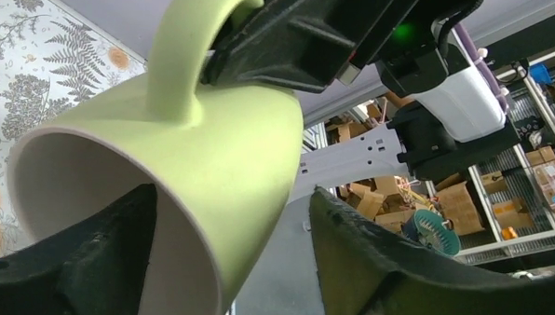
From the camera, how far is the spot at (379,171)?
A: 17.8 cm B: 88.9 cm C: 30.4 cm D: 52.0 cm
D

Check whether the spot at (473,226) lies at a greater depth than the spot at (76,88).
A: No B: Yes
B

Tell me: the spot at (74,53) or the spot at (152,115), which is nearer the camera?
A: the spot at (152,115) B: the spot at (74,53)
A

How far is the spot at (76,88) located from the spot at (223,157)?
A: 28.2 cm B: 52.9 cm
B

Is the spot at (223,157) less than 7.5 cm away from where the picture was taken?
A: Yes B: No
B

Depth reading at the spot at (125,225)?
A: 5.4 cm B: 10.6 cm
B

